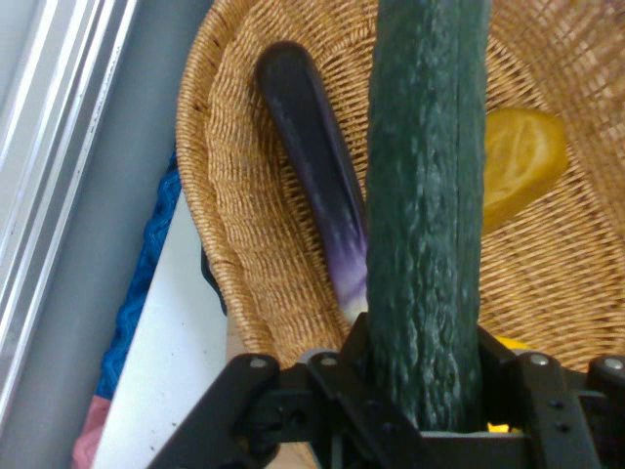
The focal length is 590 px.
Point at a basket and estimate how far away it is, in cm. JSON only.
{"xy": [552, 288], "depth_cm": 35.6}
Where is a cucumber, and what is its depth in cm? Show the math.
Position in the image: (428, 75)
Edge pixels: (368, 214), (481, 215)
Span in pixels = sqrt((481 - 368)**2 + (215 - 214)**2) = 113 px
Real span ~ 2.9 cm
Depth = focal length * real span / span in pixels = 590 * 2.9 / 113 = 15.1 cm
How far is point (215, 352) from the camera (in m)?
0.415
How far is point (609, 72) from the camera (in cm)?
33.5
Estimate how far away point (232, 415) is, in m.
0.114
